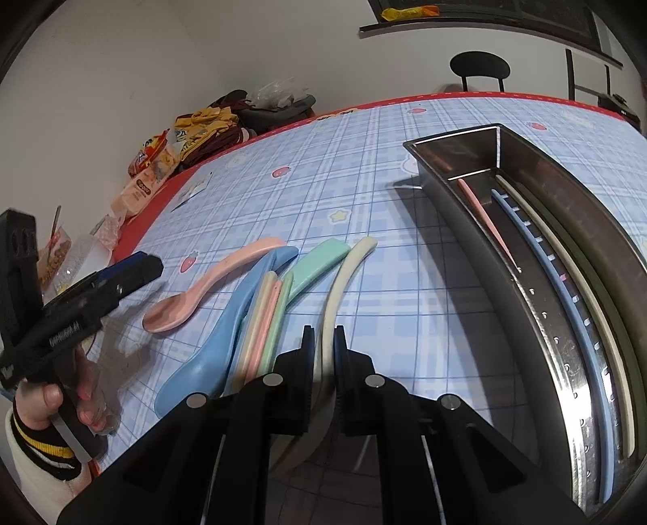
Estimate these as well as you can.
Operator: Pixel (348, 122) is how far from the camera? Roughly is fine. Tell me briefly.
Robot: That's 35 centimetres.
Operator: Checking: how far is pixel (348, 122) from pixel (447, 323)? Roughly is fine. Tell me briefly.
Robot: Approximately 35 centimetres.
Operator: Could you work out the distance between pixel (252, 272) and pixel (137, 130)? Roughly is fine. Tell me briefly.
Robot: approx 93 centimetres
